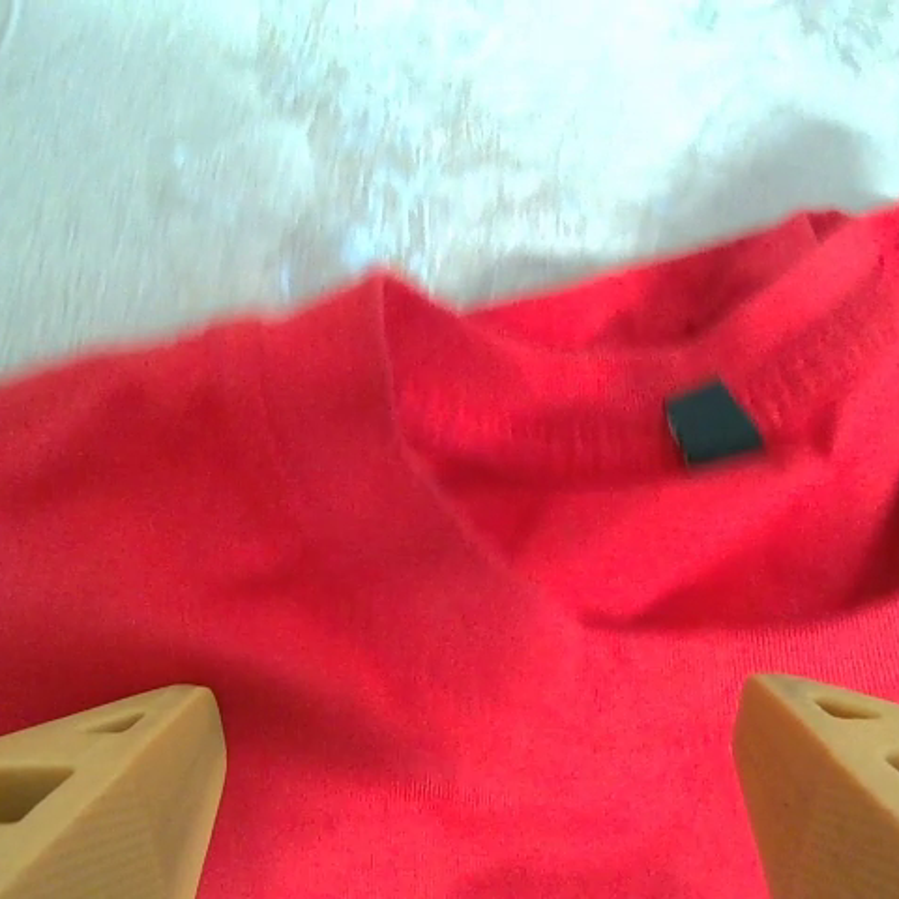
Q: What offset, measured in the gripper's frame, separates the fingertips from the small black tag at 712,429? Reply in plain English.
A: Estimate: 1.8 inches to the right, 0.5 inches up and 2.3 inches forward.
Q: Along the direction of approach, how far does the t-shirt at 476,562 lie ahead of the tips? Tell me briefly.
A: Close to 1.1 inches.
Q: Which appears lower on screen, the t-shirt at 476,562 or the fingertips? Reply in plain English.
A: In the shot, the fingertips appear lower than the t-shirt at 476,562.
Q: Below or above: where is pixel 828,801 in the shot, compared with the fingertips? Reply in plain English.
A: In the shot, pixel 828,801 is below the fingertips.
